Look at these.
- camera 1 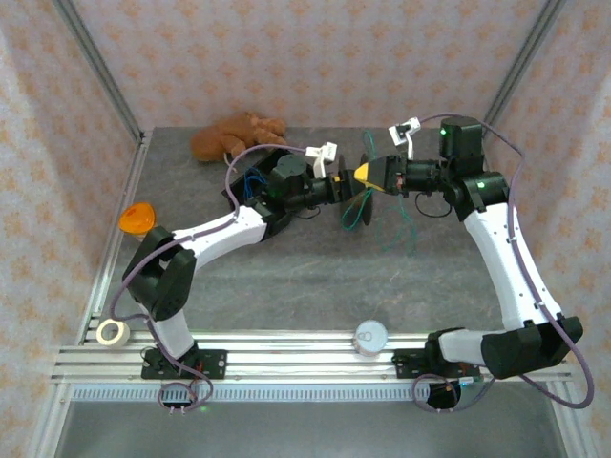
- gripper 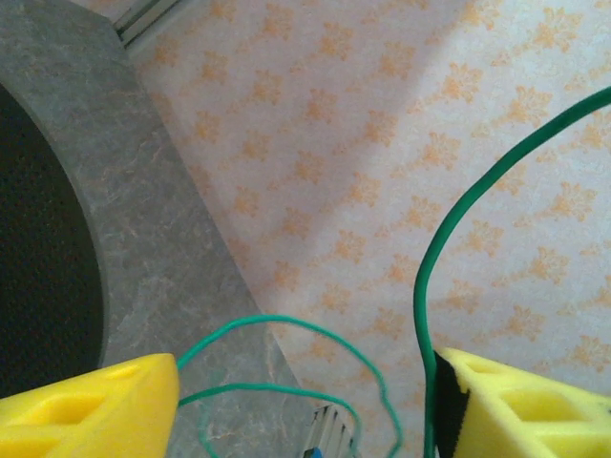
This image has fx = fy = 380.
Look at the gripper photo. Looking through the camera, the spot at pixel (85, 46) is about 498 millimetres away.
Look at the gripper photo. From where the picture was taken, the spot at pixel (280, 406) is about 535 millimetres away.
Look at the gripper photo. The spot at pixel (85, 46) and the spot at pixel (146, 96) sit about 99 millimetres from each other.
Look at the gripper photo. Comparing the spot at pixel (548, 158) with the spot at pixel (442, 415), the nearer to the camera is the spot at pixel (442, 415).
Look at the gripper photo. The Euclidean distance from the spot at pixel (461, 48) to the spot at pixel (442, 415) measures 540 millimetres.
